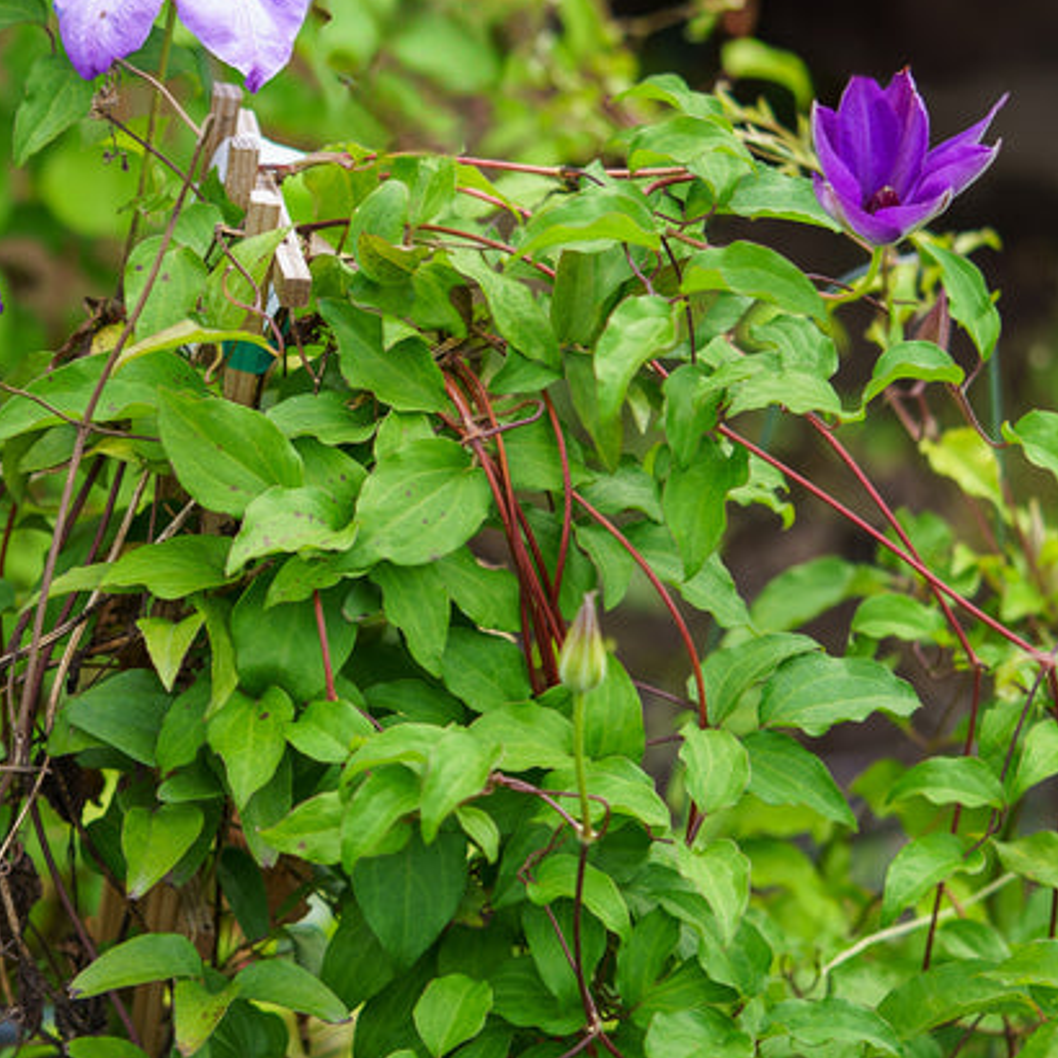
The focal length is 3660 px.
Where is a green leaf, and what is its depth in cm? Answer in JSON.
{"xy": [832, 692], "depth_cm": 151.0}
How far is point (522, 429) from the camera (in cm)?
151.9
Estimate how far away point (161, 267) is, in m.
1.490
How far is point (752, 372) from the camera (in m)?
1.438
